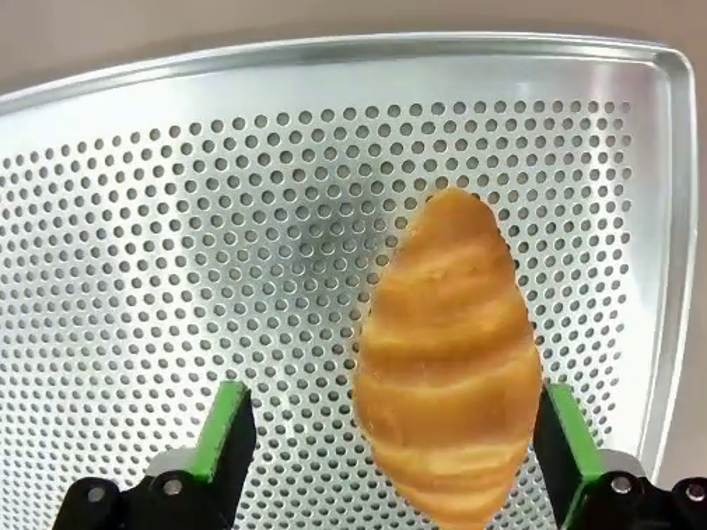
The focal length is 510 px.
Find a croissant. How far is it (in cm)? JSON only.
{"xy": [447, 382], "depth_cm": 15.8}
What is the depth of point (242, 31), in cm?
16.9
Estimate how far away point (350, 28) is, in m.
0.174
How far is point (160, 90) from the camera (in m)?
0.168
